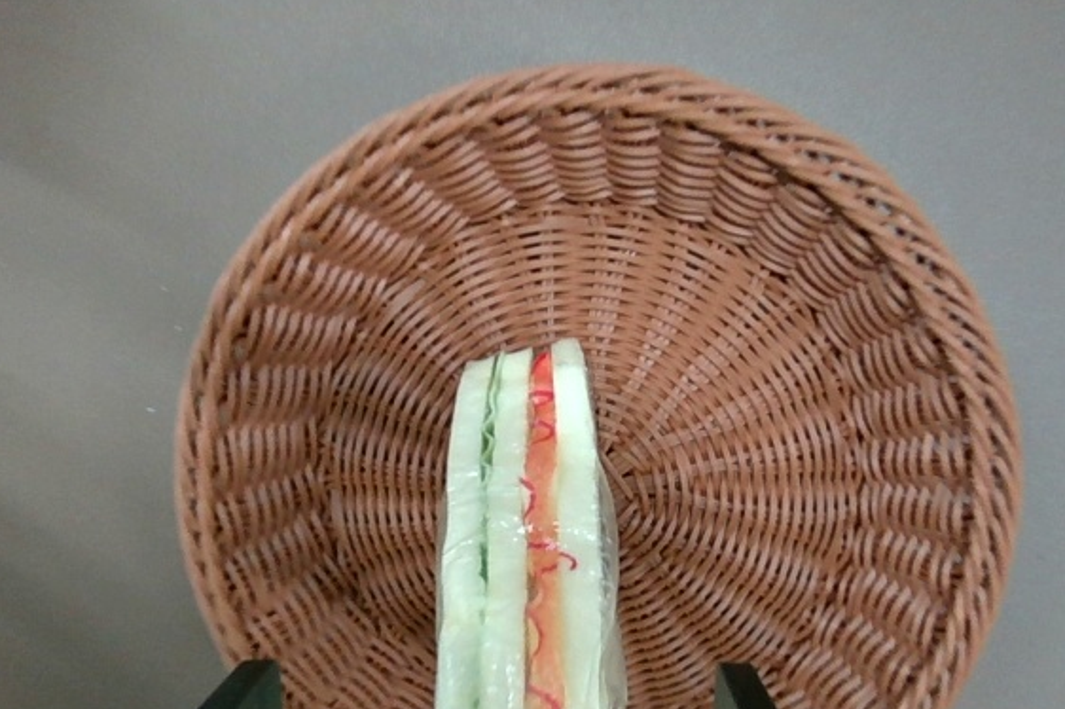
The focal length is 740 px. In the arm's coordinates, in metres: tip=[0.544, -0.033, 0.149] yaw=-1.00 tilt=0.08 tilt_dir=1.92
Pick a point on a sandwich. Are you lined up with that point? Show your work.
Sandwich: at (525, 579)
Where the gripper would land: (530, 590)
Gap right in the picture ≈ -0.002 m
Gap up in the picture ≈ 0.002 m
Picture right, in the arm's axes = (cos(yaw), sin(yaw)) = (cos(-1.00), sin(-1.00)) = (0.540, -0.841)
Picture up, in the arm's axes = (-sin(yaw), cos(yaw)) = (0.841, 0.540)
Move = gap right × picture right + gap up × picture up = -0.002 × (0.540, -0.841) + 0.002 × (0.841, 0.540) = (0.001, 0.003) m
Goal = tip + move = (0.544, -0.033) + (0.001, 0.003) = (0.545, -0.030) m
Distance to move = √(0.001² + 0.003²) = 0.003 m
Lined up (within 0.02 m)? 0.003 < 0.02, so yes
